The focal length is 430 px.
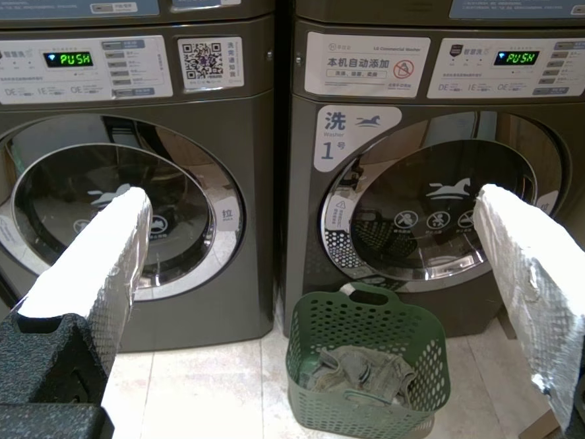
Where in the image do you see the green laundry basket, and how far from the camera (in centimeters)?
[367,323], 118.2 centimeters

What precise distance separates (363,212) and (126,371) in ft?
2.833

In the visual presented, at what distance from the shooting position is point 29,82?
657 mm

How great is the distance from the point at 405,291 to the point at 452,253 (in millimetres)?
151

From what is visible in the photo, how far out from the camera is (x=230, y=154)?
2.717 feet

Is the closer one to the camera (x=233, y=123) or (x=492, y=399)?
(x=233, y=123)

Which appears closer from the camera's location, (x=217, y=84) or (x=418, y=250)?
(x=217, y=84)

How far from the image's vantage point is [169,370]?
1280mm

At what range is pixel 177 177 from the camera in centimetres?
85.7

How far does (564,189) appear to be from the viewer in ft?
3.155

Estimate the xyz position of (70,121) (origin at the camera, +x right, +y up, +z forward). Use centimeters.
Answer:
(-38.3, 16.8, 72.1)

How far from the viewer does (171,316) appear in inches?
46.43

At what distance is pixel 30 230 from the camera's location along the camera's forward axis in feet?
2.926

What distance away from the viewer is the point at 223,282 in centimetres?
111.2

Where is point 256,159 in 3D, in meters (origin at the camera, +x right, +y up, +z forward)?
(-0.075, 0.120, 0.856)

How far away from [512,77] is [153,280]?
2.883 feet

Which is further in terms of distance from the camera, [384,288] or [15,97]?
[384,288]

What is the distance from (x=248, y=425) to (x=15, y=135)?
92.0cm
